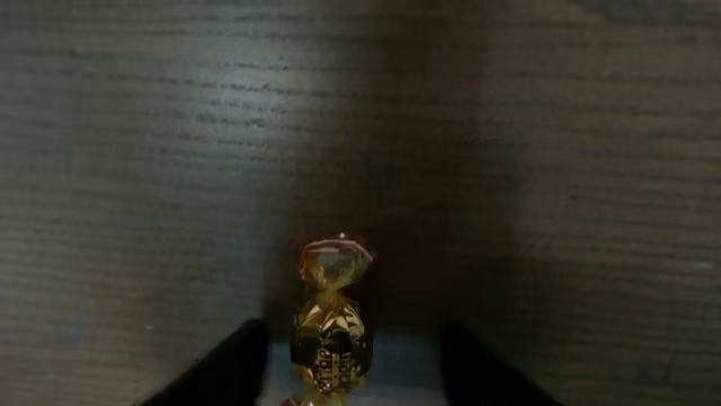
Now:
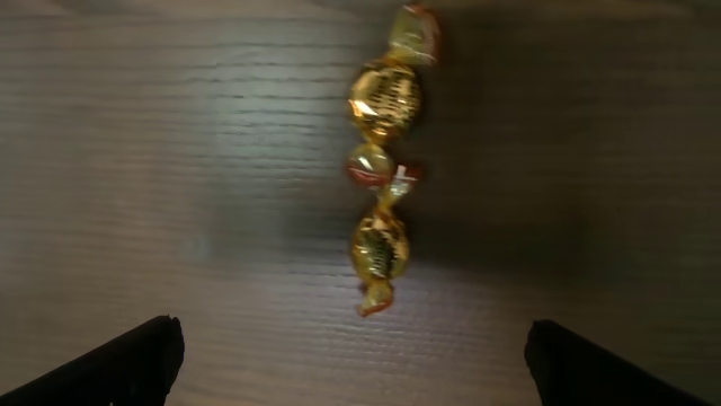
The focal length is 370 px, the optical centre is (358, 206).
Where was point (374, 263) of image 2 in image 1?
out of view
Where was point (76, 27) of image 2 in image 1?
[595, 38]
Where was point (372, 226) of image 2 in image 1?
out of view
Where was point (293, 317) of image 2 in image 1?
out of view
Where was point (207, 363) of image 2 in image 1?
out of view
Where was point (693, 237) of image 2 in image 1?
out of view
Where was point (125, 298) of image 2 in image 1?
out of view
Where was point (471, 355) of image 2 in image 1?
out of view
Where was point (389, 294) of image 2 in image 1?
out of view
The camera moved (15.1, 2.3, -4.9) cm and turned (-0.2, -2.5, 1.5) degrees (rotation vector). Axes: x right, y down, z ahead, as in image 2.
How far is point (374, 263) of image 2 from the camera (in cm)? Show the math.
Same point in image 1: out of view, so can't triangulate
Depth ≈ 12.6 cm
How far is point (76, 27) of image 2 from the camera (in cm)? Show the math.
Same point in image 1: (595, 38)
Lens distortion: small
Without the rotation = (595, 38) rotated by (0.2, 2.5, -1.5) degrees = (614, 25)
Shift in x = 614 - 76 = 538 px
Pixels from centre = 614 - 358 = 256 px
Depth = (focal length * move right - pixels from centre * move ahead) / shift = (370 * 15.1 - 256 * (-4.9)) / 538 = (5587 - (-1254.4)) / 538 = 6841.4 / 538 = 12.7 cm
